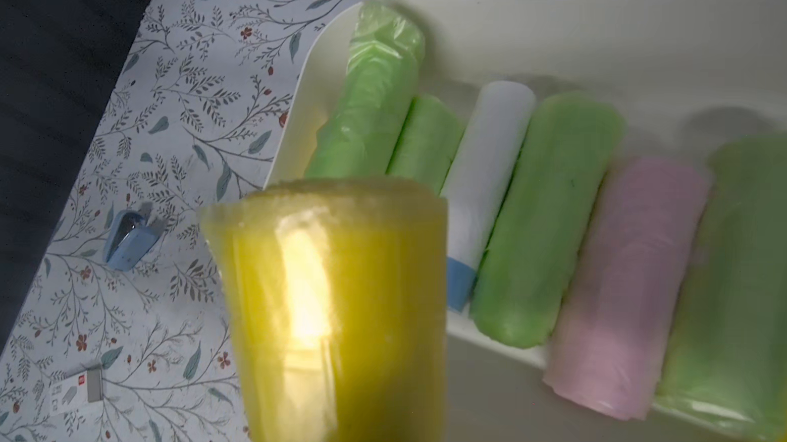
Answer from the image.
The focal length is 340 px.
Prompt: Which way, left or right, should the robot turn its wrist to bring the storage box at (714,66) to the middle of the picture?
Response: right

Prompt: If fog creeps into the image from the bottom edge, which of the pink roll at (610,337) or the green roll at (576,129) is swallowed first?
Response: the pink roll

Prompt: Is a rightward sweep from the image centre the one that risks meeting the storage box at (714,66)?
Response: yes

